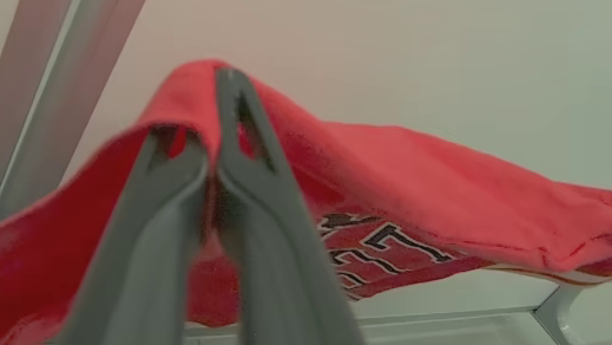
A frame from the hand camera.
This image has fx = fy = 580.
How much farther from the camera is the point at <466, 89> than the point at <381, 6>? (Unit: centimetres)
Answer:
11.5 cm
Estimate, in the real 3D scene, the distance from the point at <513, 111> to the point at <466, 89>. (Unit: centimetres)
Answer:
8.5 cm
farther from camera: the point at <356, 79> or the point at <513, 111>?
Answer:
The point at <513, 111>
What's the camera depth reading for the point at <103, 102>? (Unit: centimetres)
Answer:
36.6 cm
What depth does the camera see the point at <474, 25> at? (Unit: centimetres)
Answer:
48.2 cm
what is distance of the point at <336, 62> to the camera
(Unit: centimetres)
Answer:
43.5 cm
